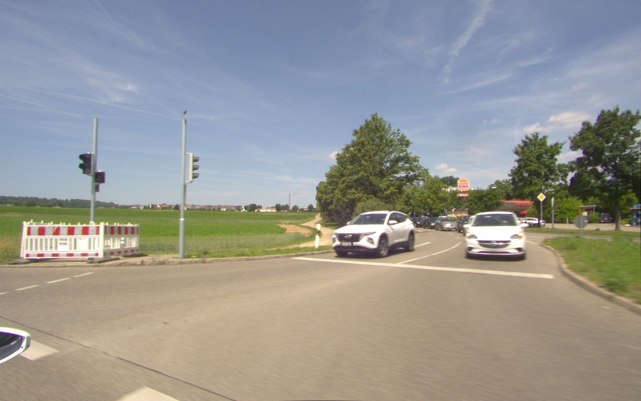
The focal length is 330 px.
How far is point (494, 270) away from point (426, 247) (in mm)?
7884

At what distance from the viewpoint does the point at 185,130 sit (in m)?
10.5

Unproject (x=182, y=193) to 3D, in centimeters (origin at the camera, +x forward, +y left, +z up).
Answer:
(1041, 439, 40)

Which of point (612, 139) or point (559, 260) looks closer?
point (559, 260)

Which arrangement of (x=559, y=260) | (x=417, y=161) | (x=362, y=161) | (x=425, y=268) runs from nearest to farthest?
(x=425, y=268) → (x=559, y=260) → (x=362, y=161) → (x=417, y=161)

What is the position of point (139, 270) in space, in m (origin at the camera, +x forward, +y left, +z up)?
(8.61, 4.76, -1.61)

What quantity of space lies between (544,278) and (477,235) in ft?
10.4

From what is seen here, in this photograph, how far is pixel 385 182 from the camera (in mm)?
30253

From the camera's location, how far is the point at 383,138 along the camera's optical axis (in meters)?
30.1

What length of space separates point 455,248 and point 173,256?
11682 mm

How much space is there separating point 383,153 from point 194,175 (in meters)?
25.8

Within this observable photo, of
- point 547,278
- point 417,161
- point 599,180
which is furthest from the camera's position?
point 599,180

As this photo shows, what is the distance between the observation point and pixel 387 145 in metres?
30.6

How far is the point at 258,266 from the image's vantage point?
31.4ft

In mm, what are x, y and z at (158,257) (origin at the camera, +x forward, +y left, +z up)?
(11104, 5497, -1654)

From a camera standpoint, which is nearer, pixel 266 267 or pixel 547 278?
pixel 547 278

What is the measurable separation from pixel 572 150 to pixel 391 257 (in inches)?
1250

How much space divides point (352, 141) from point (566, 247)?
74.5 ft

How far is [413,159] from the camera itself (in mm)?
31201

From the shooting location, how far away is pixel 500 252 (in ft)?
31.7

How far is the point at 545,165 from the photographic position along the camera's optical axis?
38.9 meters

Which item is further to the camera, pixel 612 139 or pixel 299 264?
pixel 612 139

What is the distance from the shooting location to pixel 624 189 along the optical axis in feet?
101
